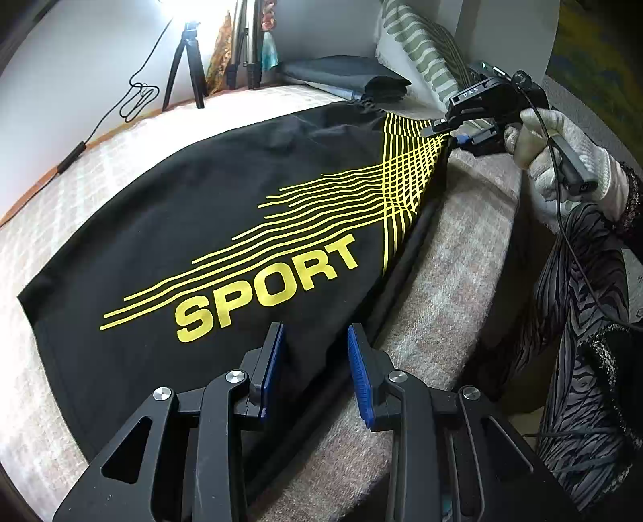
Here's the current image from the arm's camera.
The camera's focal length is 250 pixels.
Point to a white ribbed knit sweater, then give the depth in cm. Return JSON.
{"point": null, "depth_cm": null}
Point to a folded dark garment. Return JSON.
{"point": [354, 76]}
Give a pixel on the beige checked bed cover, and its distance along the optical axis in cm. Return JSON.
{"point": [442, 257], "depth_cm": 18}
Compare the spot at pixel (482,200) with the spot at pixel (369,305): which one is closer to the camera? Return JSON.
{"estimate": "spot at pixel (369,305)"}
